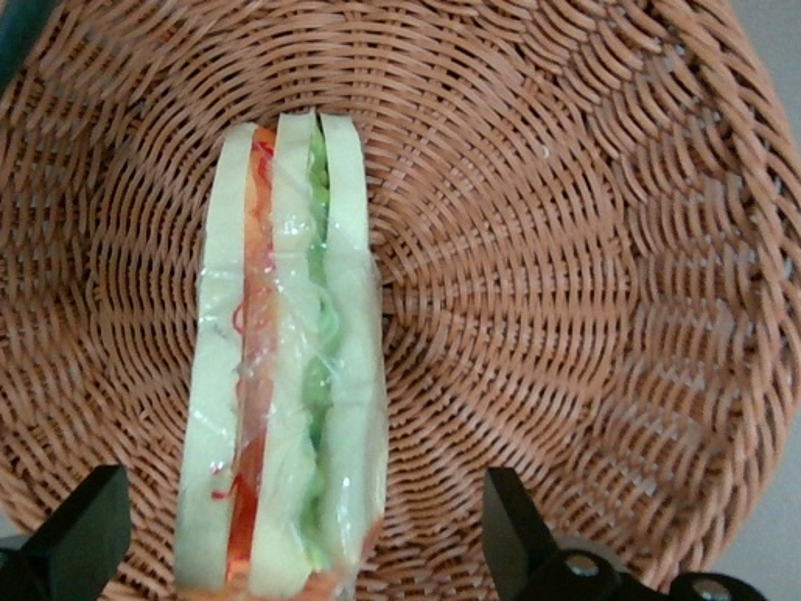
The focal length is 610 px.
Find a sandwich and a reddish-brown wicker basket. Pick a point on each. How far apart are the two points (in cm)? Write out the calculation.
Sandwich: pixel (282, 369), depth ≈ 15.2 cm
Reddish-brown wicker basket: pixel (601, 212), depth ≈ 21.8 cm
Gap in the image plane ≈ 11.8 cm
Depth gap = 21.8 − 15.2 = 6.6 cm
Total distance = √(gap in the image plane² + depth gap²) = √(11.8² + 6.6²) = 13.5 cm
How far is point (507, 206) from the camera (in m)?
0.220
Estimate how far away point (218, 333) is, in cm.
15.8
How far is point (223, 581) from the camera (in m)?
0.130
